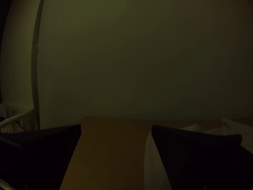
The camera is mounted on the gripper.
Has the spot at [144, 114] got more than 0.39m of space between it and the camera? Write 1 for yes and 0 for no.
1
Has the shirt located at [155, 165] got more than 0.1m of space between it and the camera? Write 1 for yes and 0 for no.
1
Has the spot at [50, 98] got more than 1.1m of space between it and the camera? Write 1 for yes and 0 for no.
0
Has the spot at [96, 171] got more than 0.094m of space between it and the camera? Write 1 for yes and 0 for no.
1
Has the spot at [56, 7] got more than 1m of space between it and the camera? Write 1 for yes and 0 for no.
0
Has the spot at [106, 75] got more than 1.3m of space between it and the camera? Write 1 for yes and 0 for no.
0
